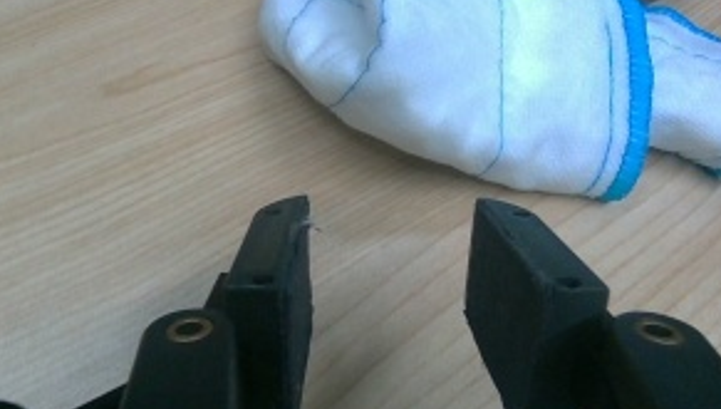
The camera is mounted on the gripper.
Which object lies further away from the lens, pixel 464,172 or pixel 276,348?
Answer:
Pixel 464,172.
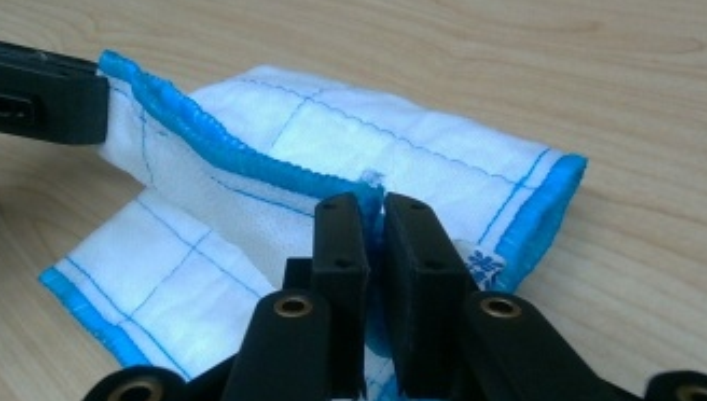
Which object lies further away from the lens, pixel 567,158 or pixel 82,244?
Answer:
Pixel 82,244.
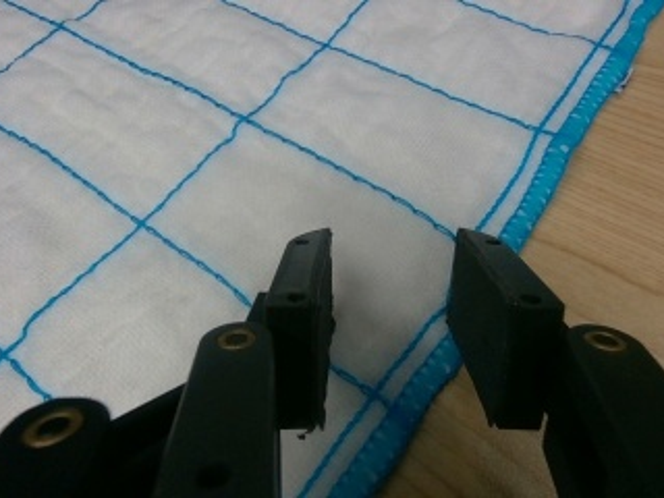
Which object lies further away from the lens, pixel 57,71 or pixel 629,241?
Answer:
Pixel 57,71.
